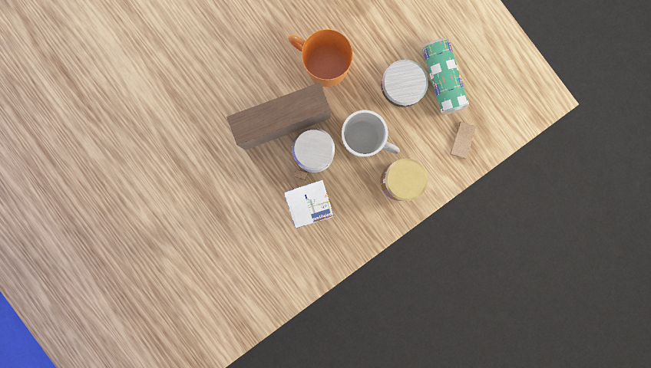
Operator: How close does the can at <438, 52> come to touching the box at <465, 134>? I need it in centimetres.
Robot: 2 centimetres
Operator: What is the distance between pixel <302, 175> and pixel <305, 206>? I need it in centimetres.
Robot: 18 centimetres
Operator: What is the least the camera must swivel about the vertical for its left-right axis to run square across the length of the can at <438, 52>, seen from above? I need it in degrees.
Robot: 17°
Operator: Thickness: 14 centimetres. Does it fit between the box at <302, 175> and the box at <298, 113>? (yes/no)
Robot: no
